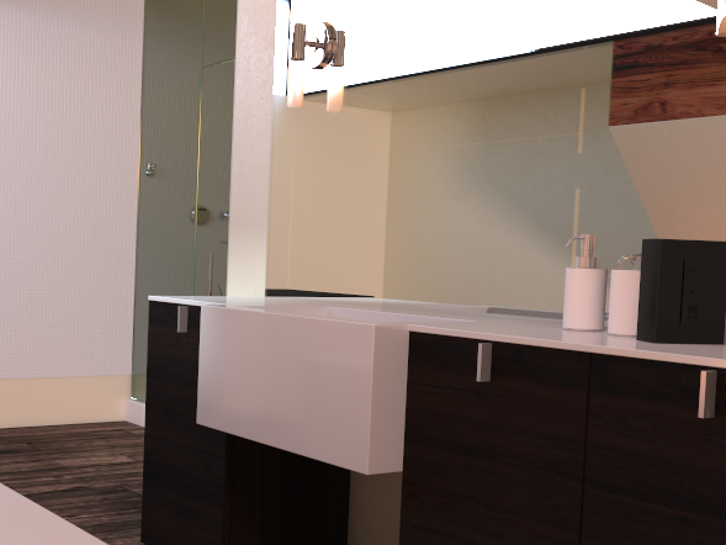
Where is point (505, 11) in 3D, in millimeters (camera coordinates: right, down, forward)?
(295, -541, 2324)

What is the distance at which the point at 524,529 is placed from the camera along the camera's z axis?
5.71 feet

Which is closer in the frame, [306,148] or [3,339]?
[306,148]

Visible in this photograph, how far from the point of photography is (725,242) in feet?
5.70

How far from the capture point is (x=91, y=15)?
19.2ft

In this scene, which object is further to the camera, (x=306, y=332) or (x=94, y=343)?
(x=94, y=343)

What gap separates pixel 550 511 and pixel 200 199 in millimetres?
3979

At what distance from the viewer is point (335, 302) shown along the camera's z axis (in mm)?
2750

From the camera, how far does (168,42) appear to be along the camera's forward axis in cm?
579

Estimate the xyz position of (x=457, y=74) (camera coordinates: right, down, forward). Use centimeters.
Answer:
(21, -43, 243)

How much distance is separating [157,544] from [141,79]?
380 cm

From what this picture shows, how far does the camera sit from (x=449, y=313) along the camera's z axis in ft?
7.93

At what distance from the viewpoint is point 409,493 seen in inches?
77.1

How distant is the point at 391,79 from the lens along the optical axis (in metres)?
2.61

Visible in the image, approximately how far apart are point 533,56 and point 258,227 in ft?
3.54

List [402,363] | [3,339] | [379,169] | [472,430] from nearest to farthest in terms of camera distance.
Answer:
[472,430], [402,363], [379,169], [3,339]

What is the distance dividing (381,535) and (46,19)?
4022 millimetres

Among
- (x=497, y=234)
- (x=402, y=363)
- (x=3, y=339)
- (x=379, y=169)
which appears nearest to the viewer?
(x=402, y=363)

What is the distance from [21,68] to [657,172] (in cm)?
436

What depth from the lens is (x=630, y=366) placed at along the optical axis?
158cm

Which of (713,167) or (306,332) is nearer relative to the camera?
(713,167)

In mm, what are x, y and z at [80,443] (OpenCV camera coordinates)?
(-1390, 841, 5271)

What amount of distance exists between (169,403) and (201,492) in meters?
0.25
